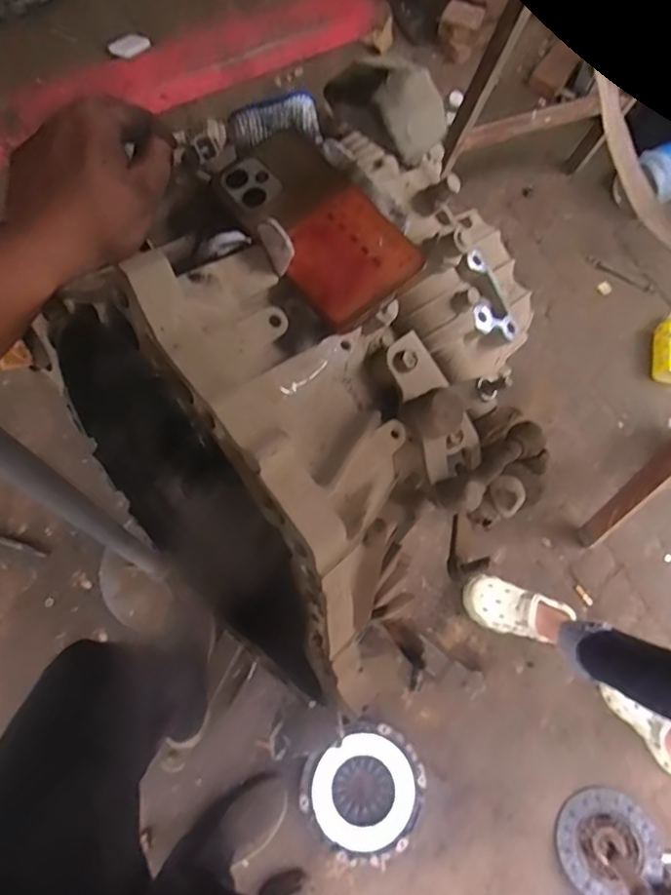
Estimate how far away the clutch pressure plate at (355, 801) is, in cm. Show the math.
Edge pixels: (361, 719), (361, 864)
Actual size across the line of sight ≈ 30.1 cm
Size in the image = 864 - 719 = 145 px
Focal length ≈ 570 px
Distance from the camera = focal length * actual size / size in the image = 570 * 30.1 / 145 = 118.3 cm
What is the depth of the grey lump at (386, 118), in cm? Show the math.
Edge pixels: (342, 70), (442, 141)
Actual size across the line of sight ≈ 7.1 cm
Size in the image = sqrt((442 - 342)^2 + (141 - 70)^2) = 123 px
Distance from the camera = focal length * actual size / size in the image = 570 * 7.1 / 123 = 32.9 cm
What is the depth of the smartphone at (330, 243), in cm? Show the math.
Edge pixels: (245, 155), (386, 301)
Actual size across the line of sight ≈ 13.4 cm
Size in the image = sqrt((386 - 245)^2 + (301 - 155)^2) = 203 px
Distance from the camera = focal length * actual size / size in the image = 570 * 13.4 / 203 = 37.6 cm
